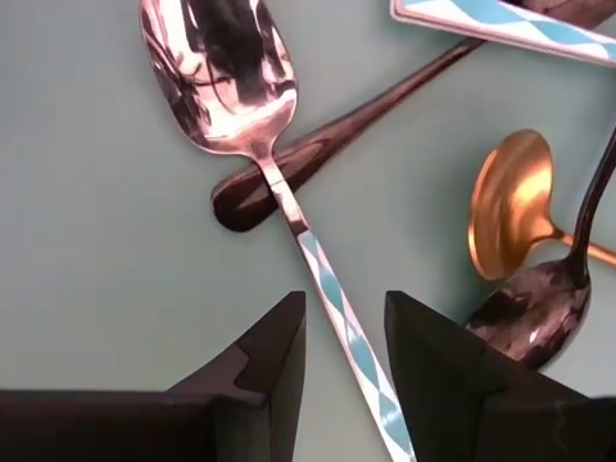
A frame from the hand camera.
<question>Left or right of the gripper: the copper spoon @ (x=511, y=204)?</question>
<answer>right</answer>
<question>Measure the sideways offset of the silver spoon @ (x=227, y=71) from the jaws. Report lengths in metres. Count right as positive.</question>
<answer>-0.034</answer>
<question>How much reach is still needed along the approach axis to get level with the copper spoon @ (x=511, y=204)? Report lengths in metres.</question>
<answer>0.045</answer>
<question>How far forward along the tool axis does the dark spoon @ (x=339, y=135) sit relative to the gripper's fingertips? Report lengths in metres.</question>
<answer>0.054</answer>
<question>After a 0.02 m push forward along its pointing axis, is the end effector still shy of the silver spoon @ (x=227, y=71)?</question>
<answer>yes</answer>
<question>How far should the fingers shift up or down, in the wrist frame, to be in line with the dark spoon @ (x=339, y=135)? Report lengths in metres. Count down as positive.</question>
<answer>-0.038</answer>
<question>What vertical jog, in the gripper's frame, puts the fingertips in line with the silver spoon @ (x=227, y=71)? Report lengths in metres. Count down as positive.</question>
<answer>-0.059</answer>
